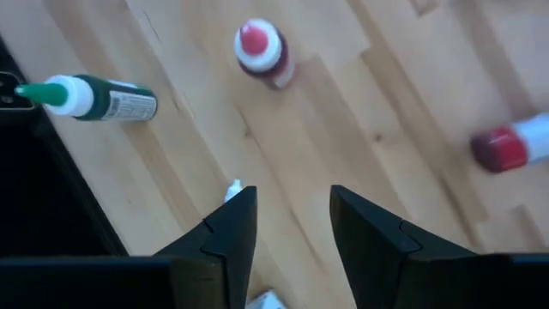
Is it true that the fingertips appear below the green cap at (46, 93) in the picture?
Yes.
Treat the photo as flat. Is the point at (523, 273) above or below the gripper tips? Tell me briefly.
In the photo, the point at (523, 273) is below the gripper tips.
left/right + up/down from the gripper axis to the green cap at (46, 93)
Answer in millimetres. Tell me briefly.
You'd move 155 millimetres left and 30 millimetres up.
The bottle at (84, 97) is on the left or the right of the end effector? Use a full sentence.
In the photo, the bottle at (84, 97) is found to the left of the gripper.
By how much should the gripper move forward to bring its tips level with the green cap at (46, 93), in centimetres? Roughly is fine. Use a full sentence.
In the pointing direction, the distance still to close between the jaws and the green cap at (46, 93) is 8 centimetres.
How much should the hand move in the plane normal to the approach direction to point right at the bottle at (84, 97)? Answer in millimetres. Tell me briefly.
It's 143 millimetres left and 25 millimetres up.
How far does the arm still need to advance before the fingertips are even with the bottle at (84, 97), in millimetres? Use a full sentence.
Projected onto the approach axis, the distance from the fingertips to the bottle at (84, 97) comes to 100 millimetres.
